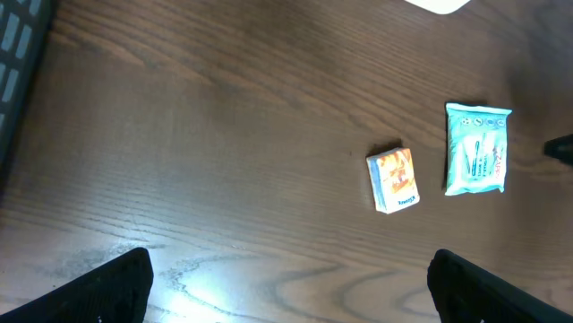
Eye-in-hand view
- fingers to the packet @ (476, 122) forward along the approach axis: 33.9 cm.
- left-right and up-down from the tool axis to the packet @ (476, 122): Right 27.7 cm, down 6.3 cm.
